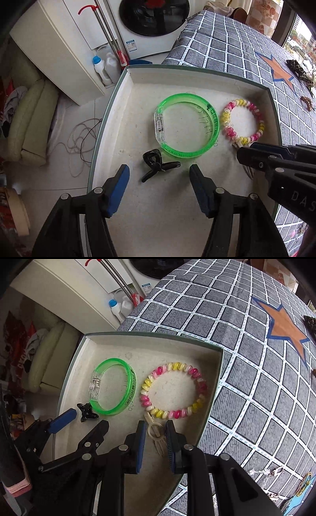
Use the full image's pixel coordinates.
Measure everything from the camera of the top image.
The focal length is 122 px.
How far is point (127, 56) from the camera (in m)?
0.88
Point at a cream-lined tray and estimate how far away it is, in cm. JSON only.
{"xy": [138, 110], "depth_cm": 15.8}
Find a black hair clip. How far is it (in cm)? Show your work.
Position in the image: (156, 165)
Edges: (151, 150), (160, 171)
Span in the image = √((160 - 151)² + (171 - 150)²) = 23 px
Physical span ≈ 2.3 cm
Depth = focal length × physical span / span in the image = 122 × 2.3 / 23 = 12.2 cm
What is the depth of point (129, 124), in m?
0.15
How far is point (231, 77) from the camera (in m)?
0.13
